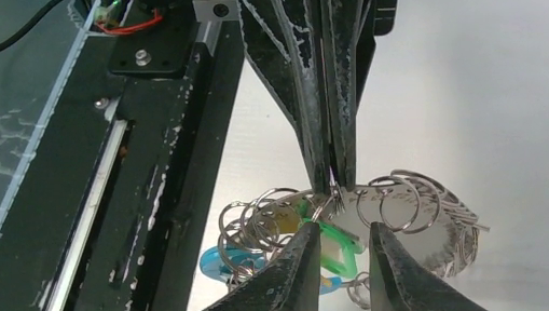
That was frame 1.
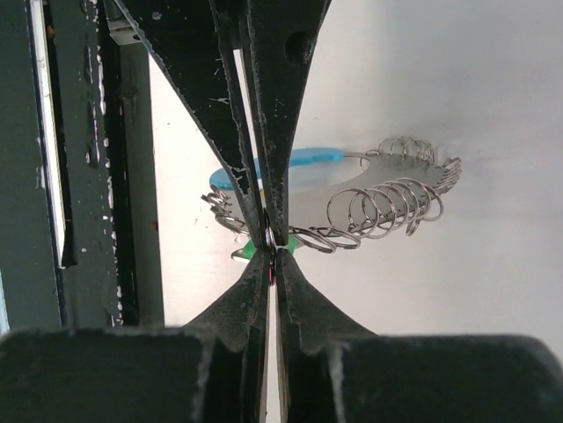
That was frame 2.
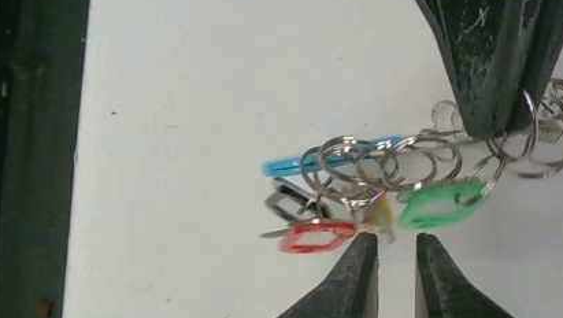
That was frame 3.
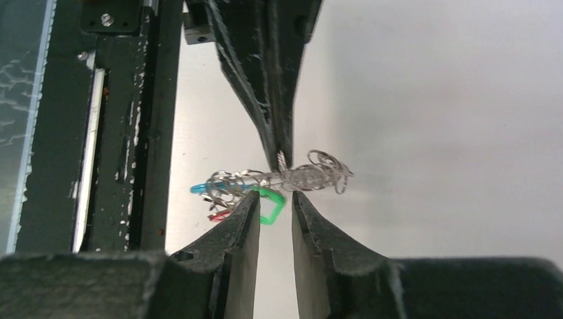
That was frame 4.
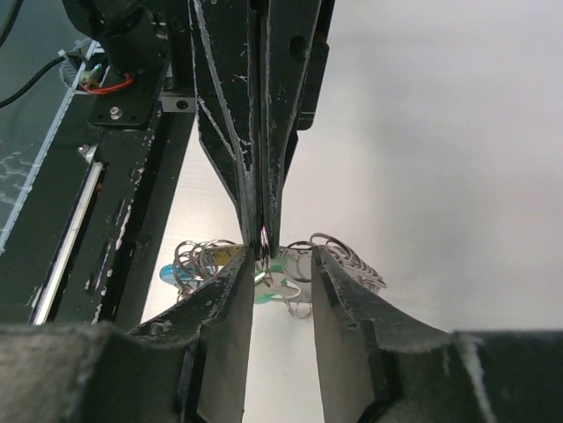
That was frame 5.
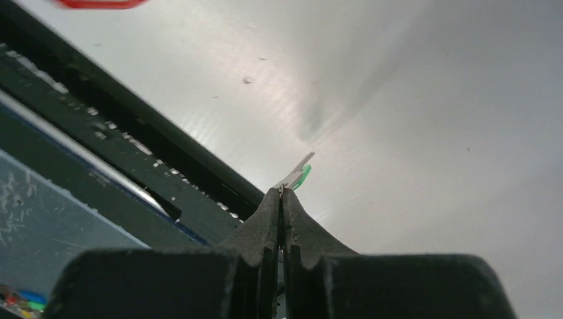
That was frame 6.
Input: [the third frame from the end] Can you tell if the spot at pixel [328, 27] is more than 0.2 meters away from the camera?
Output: Yes.
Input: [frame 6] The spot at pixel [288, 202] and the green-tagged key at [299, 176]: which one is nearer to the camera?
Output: The spot at pixel [288, 202].
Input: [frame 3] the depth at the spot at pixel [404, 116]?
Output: 0.311 meters.
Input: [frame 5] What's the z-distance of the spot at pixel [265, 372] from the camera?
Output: 0.308 meters.
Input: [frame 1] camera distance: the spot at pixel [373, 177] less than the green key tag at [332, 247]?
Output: No.
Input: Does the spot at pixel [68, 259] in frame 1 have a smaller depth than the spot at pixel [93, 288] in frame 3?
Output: No.
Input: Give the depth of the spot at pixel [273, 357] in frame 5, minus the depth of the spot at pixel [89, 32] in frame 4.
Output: -0.058 meters.
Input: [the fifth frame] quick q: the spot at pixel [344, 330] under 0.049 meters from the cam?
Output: No.
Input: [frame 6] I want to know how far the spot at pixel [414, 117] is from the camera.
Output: 0.184 meters.
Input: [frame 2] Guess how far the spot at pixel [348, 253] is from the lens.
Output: 0.309 meters.
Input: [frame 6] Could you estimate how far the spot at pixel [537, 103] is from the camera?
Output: 0.164 meters.
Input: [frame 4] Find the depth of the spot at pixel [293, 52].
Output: 0.141 meters.
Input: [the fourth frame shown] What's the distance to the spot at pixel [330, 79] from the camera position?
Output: 0.379 meters.
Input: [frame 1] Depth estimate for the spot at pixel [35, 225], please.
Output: 0.384 meters.
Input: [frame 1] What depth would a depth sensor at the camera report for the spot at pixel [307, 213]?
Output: 0.157 meters.
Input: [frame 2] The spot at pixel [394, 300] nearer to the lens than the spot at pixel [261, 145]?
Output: No.
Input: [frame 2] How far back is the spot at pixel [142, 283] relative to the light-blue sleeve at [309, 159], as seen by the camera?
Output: 0.047 meters.
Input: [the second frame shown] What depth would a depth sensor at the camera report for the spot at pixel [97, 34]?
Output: 0.302 meters.
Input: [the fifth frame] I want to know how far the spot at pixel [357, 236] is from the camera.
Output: 0.351 meters.
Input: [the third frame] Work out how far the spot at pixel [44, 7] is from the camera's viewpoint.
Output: 0.314 meters.
